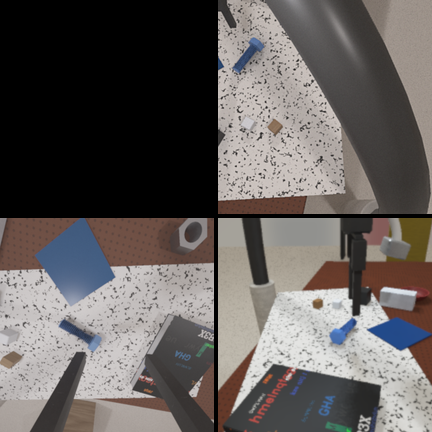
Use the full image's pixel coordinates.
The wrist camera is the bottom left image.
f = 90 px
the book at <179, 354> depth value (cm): 19
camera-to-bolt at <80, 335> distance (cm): 18
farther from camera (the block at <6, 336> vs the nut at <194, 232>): block
